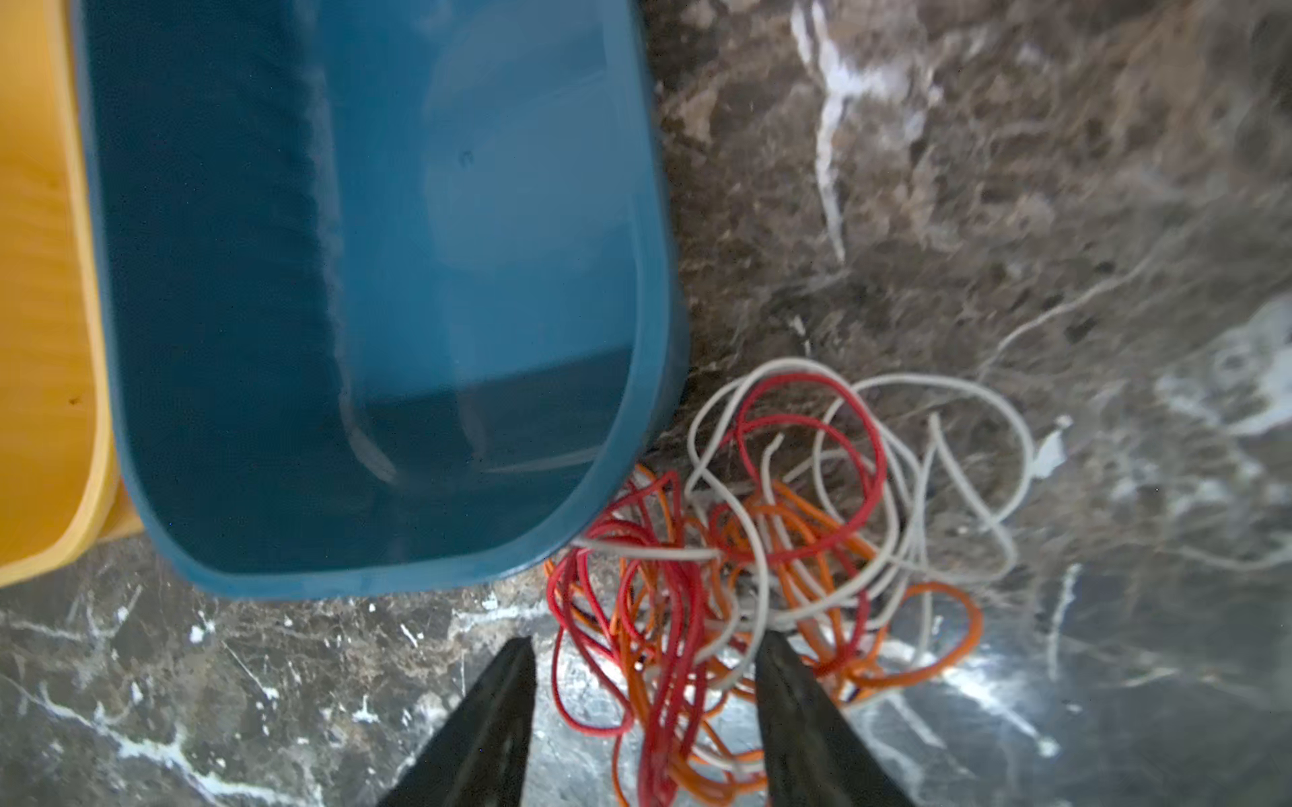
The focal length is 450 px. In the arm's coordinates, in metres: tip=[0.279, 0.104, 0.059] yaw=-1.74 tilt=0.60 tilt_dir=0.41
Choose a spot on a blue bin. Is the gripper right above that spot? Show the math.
Blue bin: pixel (397, 312)
Where the gripper would land: (694, 580)
Error right in the image: about -0.113 m
Error up in the image: about 0.083 m
Image right, in the arm's axes = (cos(yaw), sin(yaw)) = (cos(-1.74), sin(-1.74)) = (-0.168, -0.986)
Image up, in the arm's axes = (-sin(yaw), cos(yaw)) = (0.986, -0.168)
Move = error right * image right + error up * image up = -0.113 * (-0.168, -0.986) + 0.083 * (0.986, -0.168) = (0.101, 0.097) m
New position = tip + move = (0.279, 0.104) + (0.101, 0.097) = (0.380, 0.201) m
Distance to move = sqrt(0.101^2 + 0.097^2) = 0.140 m
Lined up (within 0.02 m)? 0.140 >= 0.02, so no
